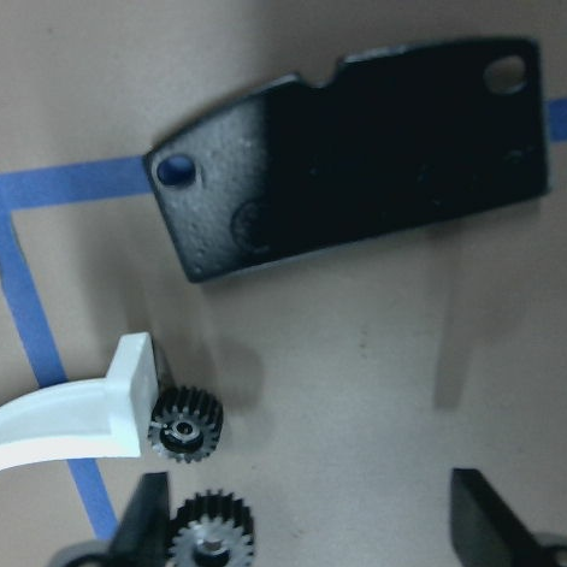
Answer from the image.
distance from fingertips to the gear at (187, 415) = 4 cm
